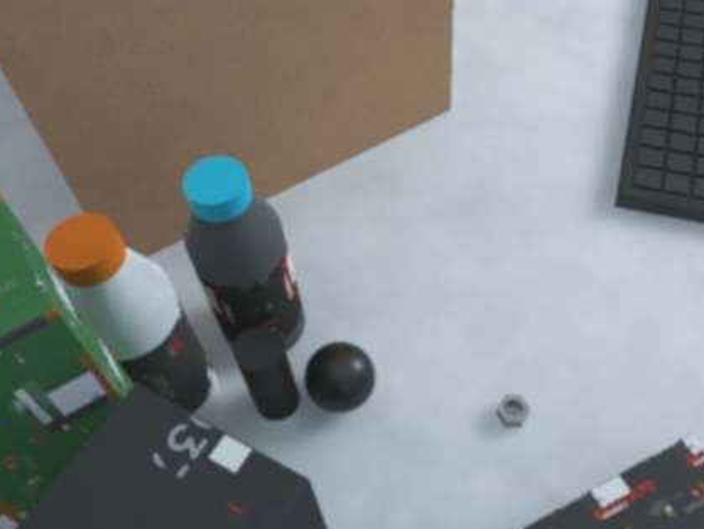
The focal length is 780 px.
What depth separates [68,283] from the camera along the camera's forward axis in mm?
343

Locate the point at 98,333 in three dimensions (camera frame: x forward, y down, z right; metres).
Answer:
(0.359, 0.031, -0.112)

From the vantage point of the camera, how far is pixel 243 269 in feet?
1.295

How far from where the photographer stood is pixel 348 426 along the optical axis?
1.440ft

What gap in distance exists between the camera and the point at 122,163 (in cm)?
45.7

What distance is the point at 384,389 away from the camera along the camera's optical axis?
450 mm

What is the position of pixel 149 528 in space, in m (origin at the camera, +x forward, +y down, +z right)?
(0.220, 0.073, -0.056)

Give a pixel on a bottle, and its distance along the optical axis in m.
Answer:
(132, 311), 0.358 m

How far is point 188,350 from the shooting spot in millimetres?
404

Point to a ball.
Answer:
(340,377)

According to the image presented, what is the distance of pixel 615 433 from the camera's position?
16.60 inches

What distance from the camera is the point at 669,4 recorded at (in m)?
0.603
